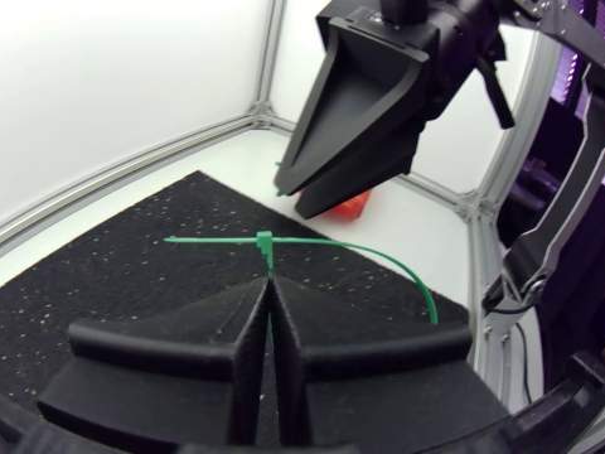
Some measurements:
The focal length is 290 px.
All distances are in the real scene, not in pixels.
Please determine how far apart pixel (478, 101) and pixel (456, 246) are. ~14.1 in
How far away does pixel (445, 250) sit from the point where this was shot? ~21.9 in
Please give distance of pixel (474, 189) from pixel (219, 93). ~28.6 in
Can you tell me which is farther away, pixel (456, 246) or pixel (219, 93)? pixel (219, 93)
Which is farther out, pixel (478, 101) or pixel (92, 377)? pixel (478, 101)
